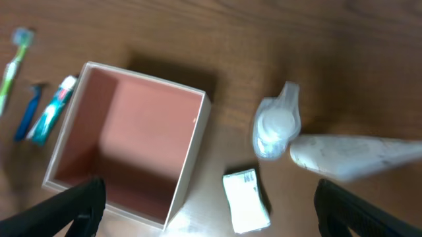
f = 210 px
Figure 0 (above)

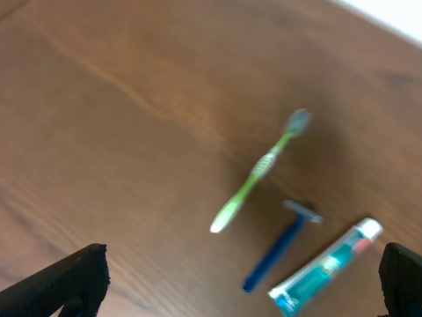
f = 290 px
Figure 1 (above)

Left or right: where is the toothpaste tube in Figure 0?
Left.
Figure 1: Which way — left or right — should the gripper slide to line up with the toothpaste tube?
Right.
